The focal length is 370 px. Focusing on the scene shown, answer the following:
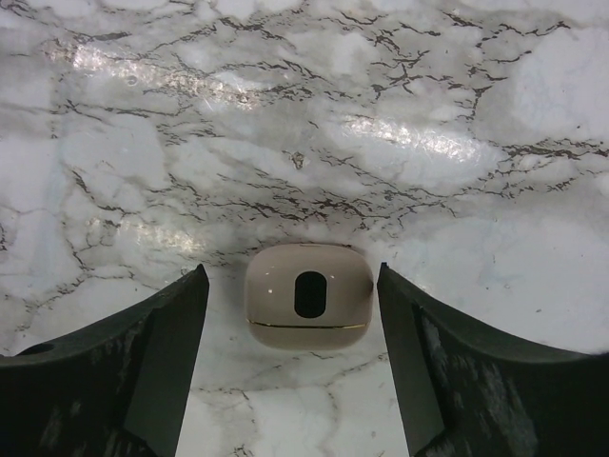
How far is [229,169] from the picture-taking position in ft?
0.51

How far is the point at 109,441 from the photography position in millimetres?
78

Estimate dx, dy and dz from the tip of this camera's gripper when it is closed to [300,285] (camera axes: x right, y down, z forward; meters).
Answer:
(0.003, 0.001, -0.005)

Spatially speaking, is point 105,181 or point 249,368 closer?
point 105,181

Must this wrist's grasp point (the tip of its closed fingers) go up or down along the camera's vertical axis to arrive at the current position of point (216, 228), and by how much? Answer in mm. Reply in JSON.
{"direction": "up", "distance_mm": 21}

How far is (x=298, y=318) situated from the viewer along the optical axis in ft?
0.48

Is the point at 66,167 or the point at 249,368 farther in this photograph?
the point at 249,368

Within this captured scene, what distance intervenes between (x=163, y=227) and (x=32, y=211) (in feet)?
0.18

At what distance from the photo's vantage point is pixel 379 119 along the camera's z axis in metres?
0.15

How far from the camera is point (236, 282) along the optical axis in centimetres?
16.8

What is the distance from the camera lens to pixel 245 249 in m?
0.16

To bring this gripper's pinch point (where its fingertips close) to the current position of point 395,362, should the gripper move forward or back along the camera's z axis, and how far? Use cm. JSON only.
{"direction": "back", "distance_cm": 2.3}

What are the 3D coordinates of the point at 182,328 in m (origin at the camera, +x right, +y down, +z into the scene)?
(-0.041, 0.032, 0.121)

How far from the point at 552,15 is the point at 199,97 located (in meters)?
0.14

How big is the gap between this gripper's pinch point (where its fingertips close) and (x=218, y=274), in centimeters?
3.8

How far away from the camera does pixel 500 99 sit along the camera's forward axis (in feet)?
0.50

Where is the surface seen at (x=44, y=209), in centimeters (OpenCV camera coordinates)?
(-11.2, -0.9, 15.7)

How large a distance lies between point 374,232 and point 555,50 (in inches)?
4.05

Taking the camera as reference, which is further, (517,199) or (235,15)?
(517,199)

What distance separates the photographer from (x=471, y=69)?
0.490ft

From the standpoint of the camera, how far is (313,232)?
0.16 m

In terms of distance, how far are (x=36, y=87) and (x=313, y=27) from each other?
0.11 m

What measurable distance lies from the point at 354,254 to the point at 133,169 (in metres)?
0.10

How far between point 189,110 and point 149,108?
1.6 cm

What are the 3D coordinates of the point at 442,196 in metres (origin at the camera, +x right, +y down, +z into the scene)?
(0.058, -0.015, 0.161)
